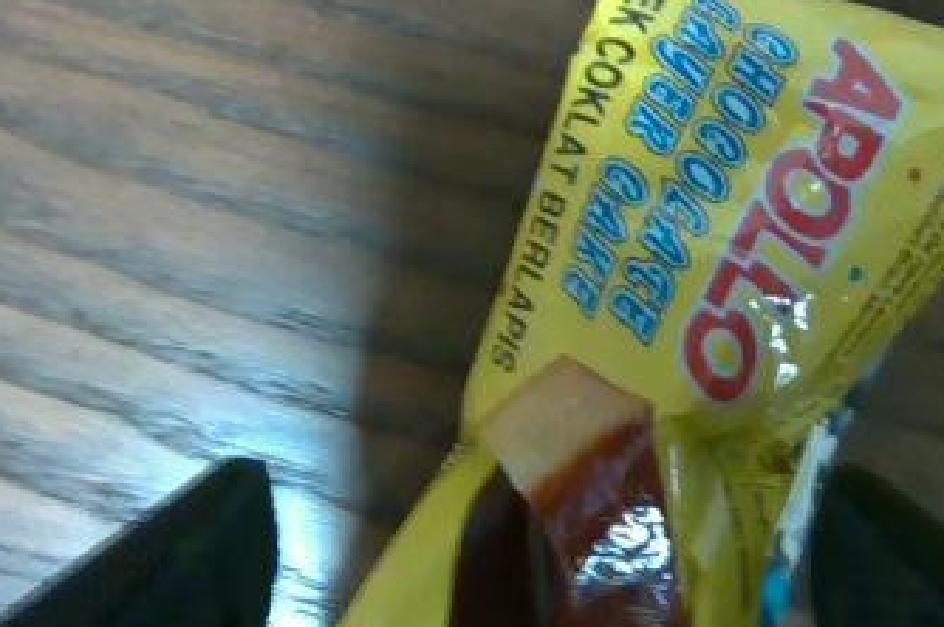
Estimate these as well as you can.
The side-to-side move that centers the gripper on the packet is three centimetres to the right.
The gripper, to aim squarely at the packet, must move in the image up.
